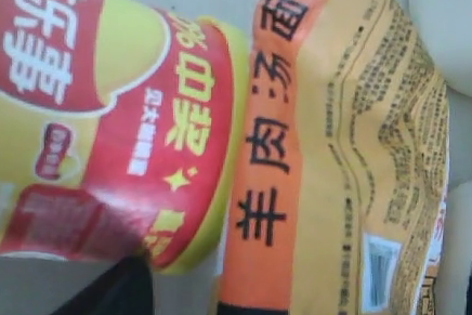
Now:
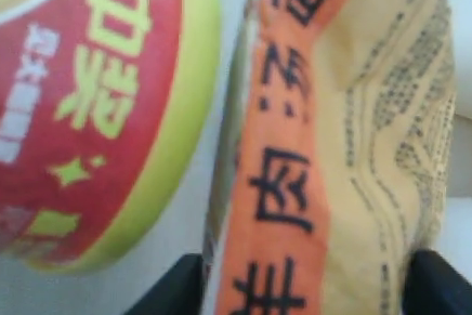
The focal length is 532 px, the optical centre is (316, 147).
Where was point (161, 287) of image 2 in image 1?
on the gripper
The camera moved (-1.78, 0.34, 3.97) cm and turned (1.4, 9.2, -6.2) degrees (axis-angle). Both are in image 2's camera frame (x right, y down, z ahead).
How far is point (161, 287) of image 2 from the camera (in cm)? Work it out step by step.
In image 1: it moves with the camera, so can't triangulate
Estimated depth: about 9.8 cm
